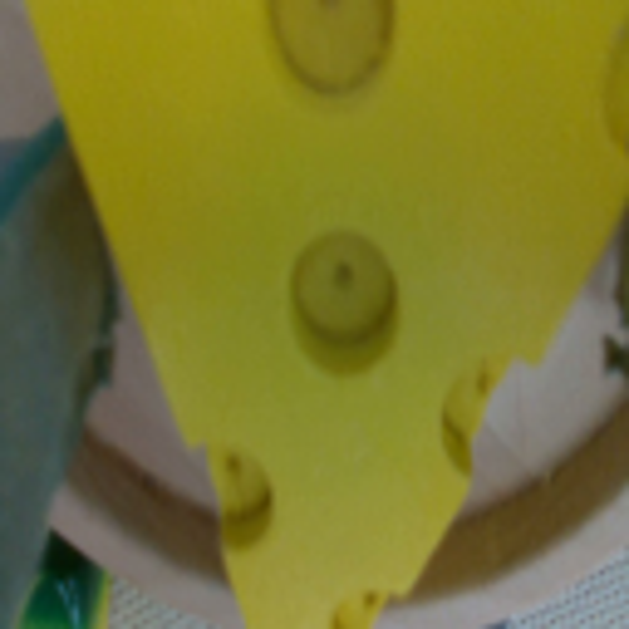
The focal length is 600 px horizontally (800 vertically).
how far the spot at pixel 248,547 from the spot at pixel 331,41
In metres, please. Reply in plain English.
In the real scene, the spot at pixel 248,547 and the spot at pixel 331,41 are separated by 0.040 metres, point to point.
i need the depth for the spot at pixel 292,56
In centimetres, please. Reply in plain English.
From where the picture was taken, the spot at pixel 292,56 is about 4.8 centimetres away.
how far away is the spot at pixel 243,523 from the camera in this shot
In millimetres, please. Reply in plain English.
The z-distance from the camera to the spot at pixel 243,523 is 66 millimetres.
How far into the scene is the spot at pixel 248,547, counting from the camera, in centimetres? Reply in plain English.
The spot at pixel 248,547 appears at a camera distance of 6.6 centimetres.
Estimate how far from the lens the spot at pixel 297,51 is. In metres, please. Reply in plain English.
The spot at pixel 297,51 sits 0.048 metres from the camera.
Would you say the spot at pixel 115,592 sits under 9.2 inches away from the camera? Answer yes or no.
yes
